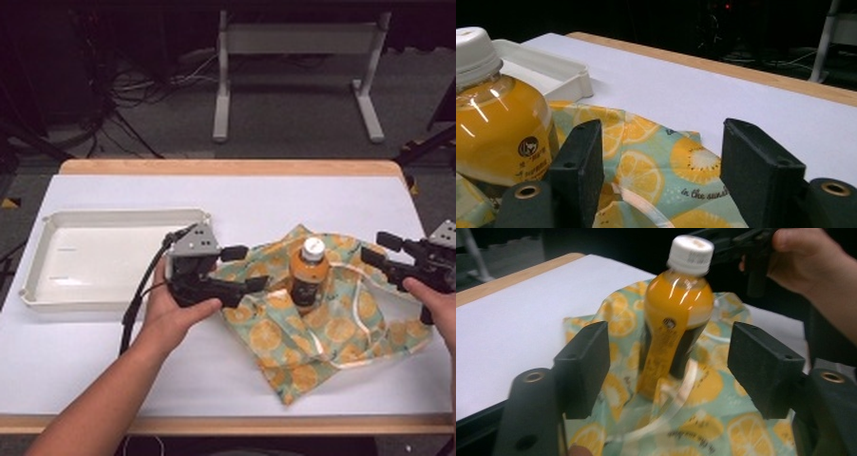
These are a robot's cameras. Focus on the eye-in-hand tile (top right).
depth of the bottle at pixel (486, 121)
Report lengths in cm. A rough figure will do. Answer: 12cm or so.
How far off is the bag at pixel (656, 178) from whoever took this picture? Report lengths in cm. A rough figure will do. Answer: It's about 17cm away.
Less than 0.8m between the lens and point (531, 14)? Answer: nope
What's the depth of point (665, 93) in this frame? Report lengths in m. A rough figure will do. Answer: 0.39m from the camera.
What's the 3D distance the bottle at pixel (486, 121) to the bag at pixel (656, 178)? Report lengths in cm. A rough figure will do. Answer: That's roughly 10cm.
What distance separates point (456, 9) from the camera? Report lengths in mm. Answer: 1025mm, roughly.
